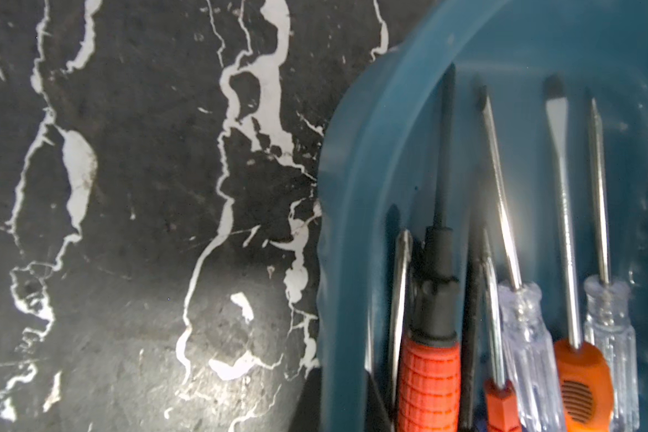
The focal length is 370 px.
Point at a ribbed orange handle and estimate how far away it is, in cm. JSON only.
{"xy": [429, 371], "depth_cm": 11.9}
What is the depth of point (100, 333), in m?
0.117
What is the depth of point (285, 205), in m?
0.129
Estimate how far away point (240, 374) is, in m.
0.131
